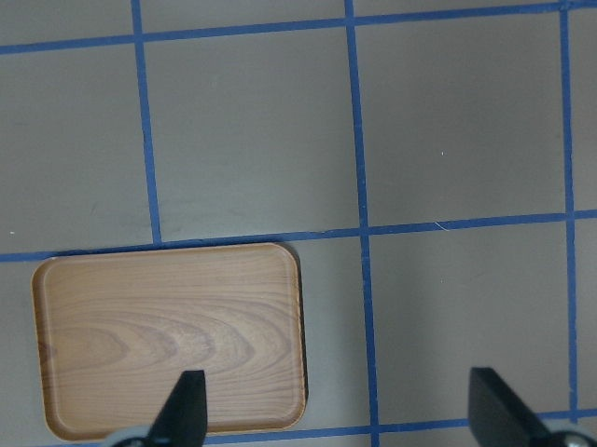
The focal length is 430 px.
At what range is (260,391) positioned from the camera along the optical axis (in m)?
0.519

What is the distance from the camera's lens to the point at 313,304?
515mm

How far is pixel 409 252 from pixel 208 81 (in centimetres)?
30.8

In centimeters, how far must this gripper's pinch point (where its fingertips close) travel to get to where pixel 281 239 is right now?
35.3

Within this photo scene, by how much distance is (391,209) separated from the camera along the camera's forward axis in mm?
508

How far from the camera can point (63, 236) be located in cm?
50.8

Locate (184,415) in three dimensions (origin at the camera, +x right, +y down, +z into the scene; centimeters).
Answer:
(-3.3, 5.4, 12.2)

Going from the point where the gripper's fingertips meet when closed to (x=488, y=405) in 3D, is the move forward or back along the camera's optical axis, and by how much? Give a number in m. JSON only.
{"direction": "back", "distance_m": 0.028}

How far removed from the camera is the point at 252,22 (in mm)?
493

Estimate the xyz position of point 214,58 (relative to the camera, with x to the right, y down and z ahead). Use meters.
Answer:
(-0.100, -0.192, 0.496)

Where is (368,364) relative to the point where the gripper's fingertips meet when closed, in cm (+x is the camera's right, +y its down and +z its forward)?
(6.9, 11.0, 35.9)

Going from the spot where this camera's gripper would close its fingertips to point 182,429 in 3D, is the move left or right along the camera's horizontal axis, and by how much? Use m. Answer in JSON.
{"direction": "left", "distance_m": 0.045}

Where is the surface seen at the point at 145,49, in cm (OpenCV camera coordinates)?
(-17.7, -20.1, 49.5)

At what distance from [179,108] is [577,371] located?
1.866 feet

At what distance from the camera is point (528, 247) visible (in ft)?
1.678

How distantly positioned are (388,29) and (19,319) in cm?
55.1

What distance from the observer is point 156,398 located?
1.703 ft

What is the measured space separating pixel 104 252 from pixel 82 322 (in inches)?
3.45

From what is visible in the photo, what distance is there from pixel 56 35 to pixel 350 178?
1.229 ft

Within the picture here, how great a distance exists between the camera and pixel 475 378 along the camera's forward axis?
0.468 feet

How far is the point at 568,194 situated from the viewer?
0.508 metres

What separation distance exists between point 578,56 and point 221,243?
0.468 metres
